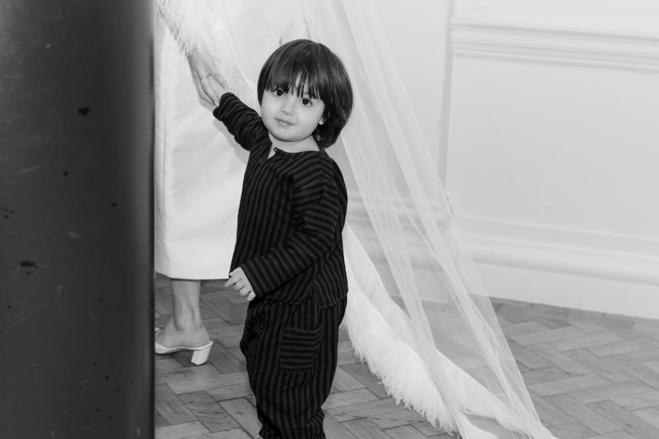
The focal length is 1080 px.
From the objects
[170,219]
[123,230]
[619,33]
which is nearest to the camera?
[123,230]

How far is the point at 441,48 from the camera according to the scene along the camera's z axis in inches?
124

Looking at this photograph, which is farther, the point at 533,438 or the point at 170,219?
the point at 170,219

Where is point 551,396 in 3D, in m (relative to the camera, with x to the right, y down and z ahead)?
(0.52, 0.41, 2.52)

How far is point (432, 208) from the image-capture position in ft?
6.97

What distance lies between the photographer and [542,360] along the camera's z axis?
108 inches

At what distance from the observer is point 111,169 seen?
51.1 inches

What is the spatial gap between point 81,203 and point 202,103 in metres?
1.21

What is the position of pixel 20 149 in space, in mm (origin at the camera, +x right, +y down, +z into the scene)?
(-347, -79, 1197)

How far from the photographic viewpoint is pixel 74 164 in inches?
49.1

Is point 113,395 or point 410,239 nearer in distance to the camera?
point 113,395

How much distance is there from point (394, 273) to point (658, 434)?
28.4 inches

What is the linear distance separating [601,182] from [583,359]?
1.96 feet

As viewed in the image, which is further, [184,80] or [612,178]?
[612,178]

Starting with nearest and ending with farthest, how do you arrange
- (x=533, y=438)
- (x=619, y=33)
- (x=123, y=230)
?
(x=123, y=230) → (x=533, y=438) → (x=619, y=33)

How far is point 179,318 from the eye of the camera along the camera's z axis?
8.59ft

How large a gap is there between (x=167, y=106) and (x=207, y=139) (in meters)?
0.12

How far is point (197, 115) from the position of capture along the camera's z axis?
2.46 metres

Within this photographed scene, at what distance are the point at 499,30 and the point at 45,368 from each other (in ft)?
6.90

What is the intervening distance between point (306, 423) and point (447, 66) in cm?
148

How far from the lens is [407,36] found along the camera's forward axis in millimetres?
3179

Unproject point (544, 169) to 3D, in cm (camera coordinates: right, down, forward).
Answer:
(62, -15, 315)

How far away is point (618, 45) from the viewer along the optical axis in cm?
299
